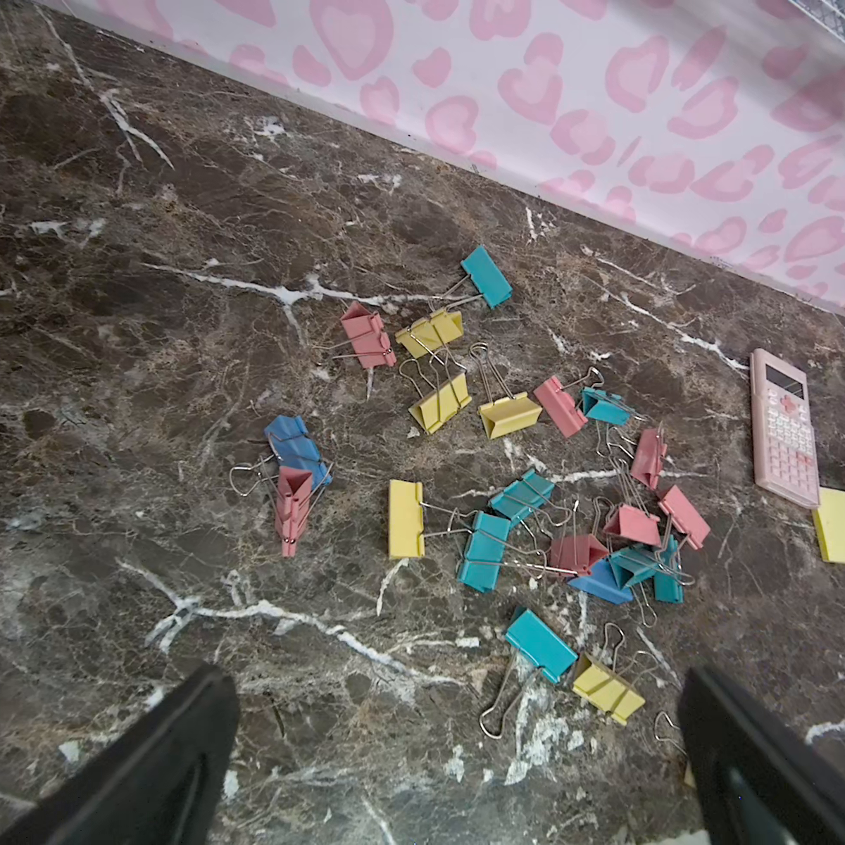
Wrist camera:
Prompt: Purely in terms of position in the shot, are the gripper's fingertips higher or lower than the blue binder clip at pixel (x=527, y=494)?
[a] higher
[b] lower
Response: b

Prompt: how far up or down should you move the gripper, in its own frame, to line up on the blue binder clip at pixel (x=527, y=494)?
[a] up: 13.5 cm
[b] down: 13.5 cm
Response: b

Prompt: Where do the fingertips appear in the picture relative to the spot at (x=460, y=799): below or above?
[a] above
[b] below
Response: a

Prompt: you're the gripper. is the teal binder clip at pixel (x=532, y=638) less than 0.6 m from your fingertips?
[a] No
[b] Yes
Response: b

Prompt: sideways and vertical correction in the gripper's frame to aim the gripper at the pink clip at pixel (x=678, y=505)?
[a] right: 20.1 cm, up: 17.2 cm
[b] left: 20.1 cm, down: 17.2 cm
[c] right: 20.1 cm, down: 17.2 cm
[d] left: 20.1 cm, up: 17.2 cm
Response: c

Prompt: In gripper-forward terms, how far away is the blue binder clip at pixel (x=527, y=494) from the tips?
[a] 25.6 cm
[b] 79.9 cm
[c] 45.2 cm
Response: a

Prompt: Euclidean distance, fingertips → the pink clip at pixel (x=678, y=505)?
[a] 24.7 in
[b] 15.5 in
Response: b

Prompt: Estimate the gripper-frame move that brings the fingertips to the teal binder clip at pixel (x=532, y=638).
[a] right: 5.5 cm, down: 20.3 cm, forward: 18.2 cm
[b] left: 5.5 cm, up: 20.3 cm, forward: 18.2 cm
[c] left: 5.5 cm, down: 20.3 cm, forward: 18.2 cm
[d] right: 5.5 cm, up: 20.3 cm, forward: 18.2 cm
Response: a

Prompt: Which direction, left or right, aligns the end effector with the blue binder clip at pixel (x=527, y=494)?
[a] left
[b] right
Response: b

